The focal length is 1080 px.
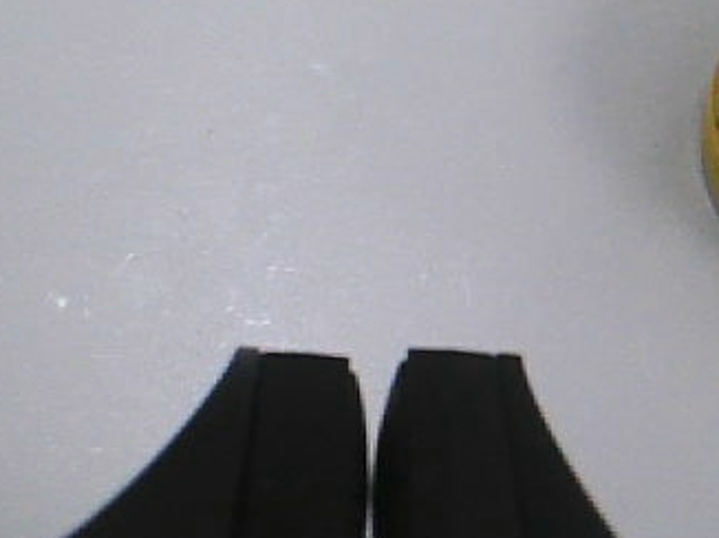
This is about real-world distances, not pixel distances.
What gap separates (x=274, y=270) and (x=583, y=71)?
172 millimetres

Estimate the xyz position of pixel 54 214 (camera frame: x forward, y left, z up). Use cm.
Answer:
(40.3, 11.3, 2.0)

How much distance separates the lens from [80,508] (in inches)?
13.20

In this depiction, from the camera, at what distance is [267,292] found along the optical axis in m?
0.39

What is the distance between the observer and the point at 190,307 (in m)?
0.38

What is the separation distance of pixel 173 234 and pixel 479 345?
0.392 feet

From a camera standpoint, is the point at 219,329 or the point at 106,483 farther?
the point at 219,329

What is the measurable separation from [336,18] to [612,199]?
151mm

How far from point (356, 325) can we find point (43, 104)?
0.540ft

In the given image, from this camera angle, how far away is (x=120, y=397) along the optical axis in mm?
359

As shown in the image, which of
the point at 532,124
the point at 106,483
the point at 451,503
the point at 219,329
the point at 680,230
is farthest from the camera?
the point at 532,124

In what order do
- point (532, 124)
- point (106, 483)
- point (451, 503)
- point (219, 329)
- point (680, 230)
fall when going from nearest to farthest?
point (451, 503) < point (106, 483) < point (219, 329) < point (680, 230) < point (532, 124)

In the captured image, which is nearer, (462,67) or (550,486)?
(550,486)

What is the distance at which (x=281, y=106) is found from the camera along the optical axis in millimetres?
444

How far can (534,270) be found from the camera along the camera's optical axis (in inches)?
15.69

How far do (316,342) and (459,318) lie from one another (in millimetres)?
52

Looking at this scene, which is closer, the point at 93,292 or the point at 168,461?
the point at 168,461

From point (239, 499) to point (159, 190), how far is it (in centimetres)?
32.9

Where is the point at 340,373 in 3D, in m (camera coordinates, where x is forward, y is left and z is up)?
(0.119, 0.002, -0.011)

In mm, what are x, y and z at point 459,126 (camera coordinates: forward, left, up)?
(443, -42, 59)

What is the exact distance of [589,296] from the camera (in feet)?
1.29

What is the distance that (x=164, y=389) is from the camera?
1.186 feet

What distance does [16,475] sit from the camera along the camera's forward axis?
1.119ft
